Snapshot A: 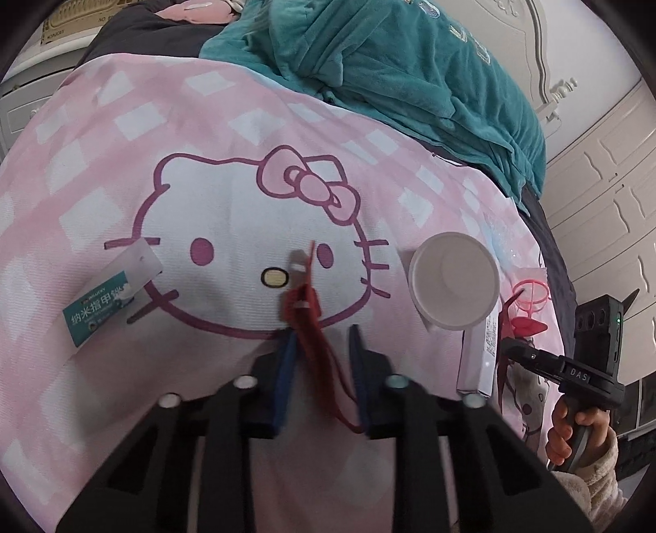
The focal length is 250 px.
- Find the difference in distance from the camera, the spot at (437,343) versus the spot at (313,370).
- 5.7 cm
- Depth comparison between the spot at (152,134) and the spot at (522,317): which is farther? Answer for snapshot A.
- The spot at (522,317)
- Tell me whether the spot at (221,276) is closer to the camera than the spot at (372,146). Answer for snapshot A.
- Yes
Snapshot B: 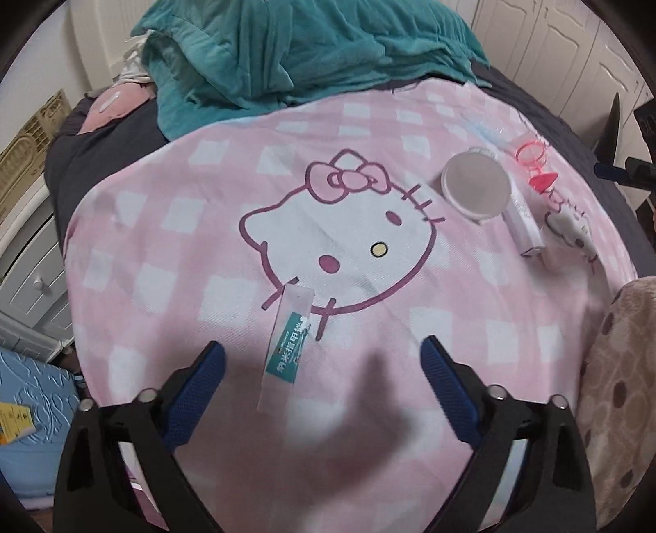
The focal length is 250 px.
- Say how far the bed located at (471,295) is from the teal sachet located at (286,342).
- 14.2 cm
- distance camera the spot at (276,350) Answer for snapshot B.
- 14.6 cm
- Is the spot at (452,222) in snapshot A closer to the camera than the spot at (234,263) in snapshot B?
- No
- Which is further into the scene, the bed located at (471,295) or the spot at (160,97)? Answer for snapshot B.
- The spot at (160,97)
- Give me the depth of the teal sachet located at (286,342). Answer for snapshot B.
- 14.9 cm
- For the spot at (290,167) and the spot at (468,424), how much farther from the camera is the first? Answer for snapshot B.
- 14.9 cm
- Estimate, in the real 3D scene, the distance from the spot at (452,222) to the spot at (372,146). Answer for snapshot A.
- 11.7 cm
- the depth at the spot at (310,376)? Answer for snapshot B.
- 14.2 cm
